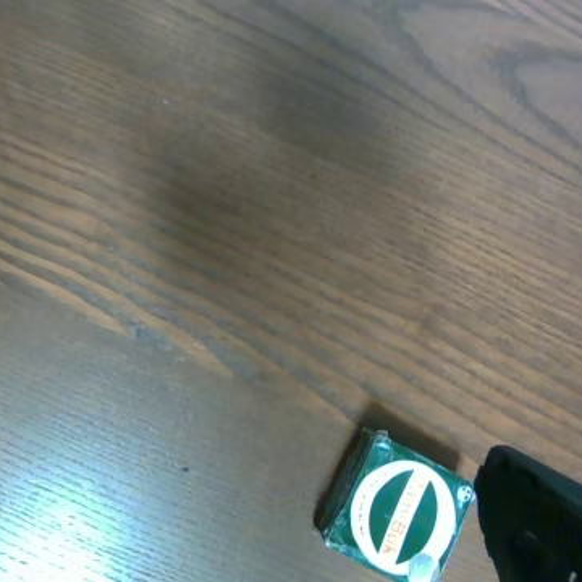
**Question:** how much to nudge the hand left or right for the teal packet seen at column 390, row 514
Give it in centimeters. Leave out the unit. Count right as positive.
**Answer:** +8.7

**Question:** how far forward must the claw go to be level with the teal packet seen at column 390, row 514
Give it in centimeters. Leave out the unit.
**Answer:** 11.9

